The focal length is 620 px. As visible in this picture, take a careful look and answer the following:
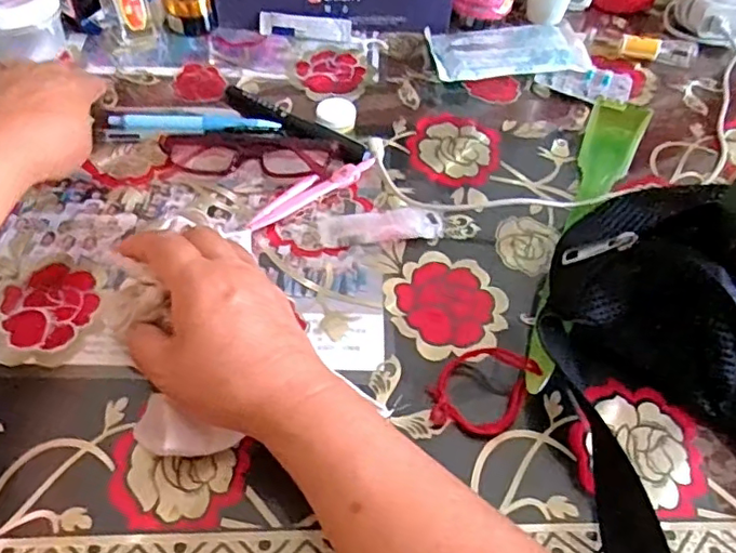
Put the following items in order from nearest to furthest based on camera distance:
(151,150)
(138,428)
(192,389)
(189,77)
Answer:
1. (192,389)
2. (138,428)
3. (151,150)
4. (189,77)

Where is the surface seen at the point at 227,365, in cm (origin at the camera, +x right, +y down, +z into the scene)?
(-6.5, 4.1, 28.4)

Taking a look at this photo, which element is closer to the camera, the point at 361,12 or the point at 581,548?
the point at 581,548

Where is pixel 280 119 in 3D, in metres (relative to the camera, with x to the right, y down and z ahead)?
(-0.069, -0.123, 0.483)

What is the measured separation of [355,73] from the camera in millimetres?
534

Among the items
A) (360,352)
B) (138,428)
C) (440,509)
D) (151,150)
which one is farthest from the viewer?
(151,150)

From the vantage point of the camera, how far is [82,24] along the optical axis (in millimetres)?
543

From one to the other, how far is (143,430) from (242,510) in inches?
2.77

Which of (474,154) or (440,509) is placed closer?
(440,509)

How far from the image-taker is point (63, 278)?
1.285 feet

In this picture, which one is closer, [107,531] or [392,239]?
[107,531]

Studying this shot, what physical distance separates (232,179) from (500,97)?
237 millimetres

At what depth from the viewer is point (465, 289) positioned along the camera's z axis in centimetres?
39.8

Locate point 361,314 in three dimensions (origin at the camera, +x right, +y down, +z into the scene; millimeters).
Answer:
(-4, 24, 386)

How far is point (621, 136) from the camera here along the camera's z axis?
48.5 centimetres

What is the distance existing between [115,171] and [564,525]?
377 mm

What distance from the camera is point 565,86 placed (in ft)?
1.73

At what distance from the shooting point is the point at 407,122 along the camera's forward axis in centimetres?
49.7

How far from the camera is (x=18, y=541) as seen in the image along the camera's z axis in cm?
29.9

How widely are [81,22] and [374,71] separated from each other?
26.0 cm

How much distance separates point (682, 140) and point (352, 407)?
37.6 centimetres

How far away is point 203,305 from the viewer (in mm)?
294

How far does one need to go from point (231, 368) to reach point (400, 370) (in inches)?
4.49
